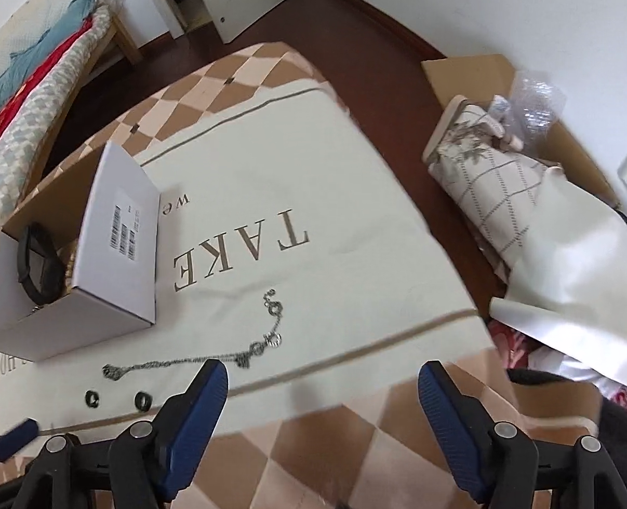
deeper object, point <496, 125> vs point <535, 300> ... point <496, 125>
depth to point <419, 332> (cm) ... 16
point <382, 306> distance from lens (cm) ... 17
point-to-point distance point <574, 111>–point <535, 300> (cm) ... 41
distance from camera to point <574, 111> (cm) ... 44
